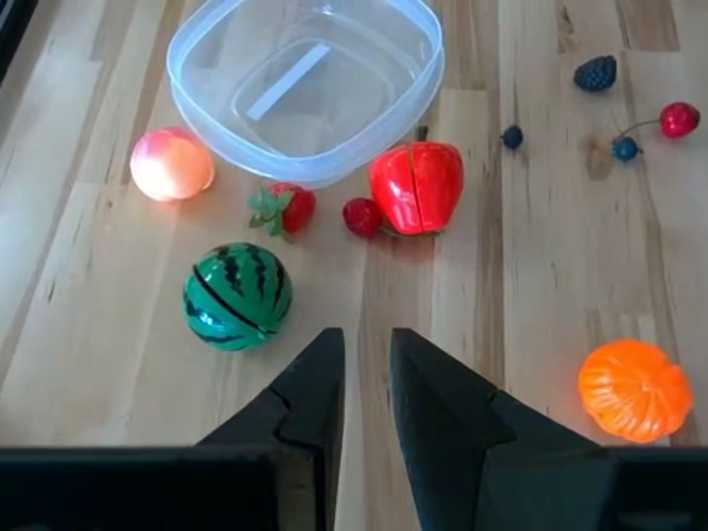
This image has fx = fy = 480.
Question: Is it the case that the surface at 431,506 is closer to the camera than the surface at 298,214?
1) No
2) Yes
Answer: 2) Yes

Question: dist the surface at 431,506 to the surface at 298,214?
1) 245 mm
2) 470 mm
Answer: 1) 245 mm

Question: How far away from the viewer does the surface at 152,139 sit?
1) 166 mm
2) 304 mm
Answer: 2) 304 mm

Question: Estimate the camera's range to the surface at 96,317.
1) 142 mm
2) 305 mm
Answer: 2) 305 mm

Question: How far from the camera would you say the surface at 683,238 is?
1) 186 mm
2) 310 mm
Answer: 2) 310 mm

